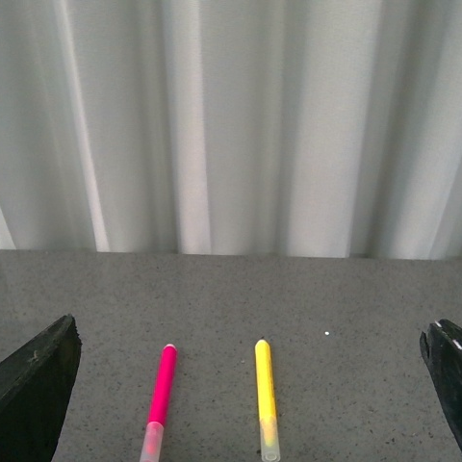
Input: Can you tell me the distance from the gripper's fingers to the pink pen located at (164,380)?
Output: 34.3 cm
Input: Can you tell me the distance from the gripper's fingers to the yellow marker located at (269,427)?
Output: 30.9 cm
